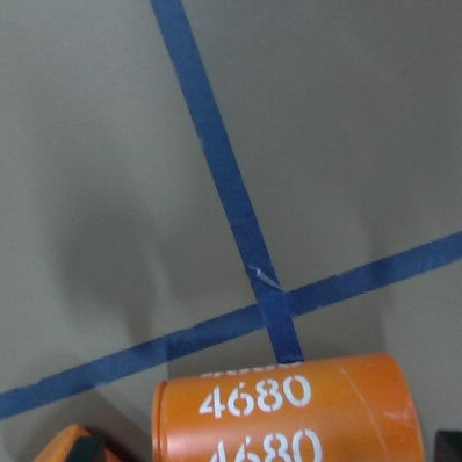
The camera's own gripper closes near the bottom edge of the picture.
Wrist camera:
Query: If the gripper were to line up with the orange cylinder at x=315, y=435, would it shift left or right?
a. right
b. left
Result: a
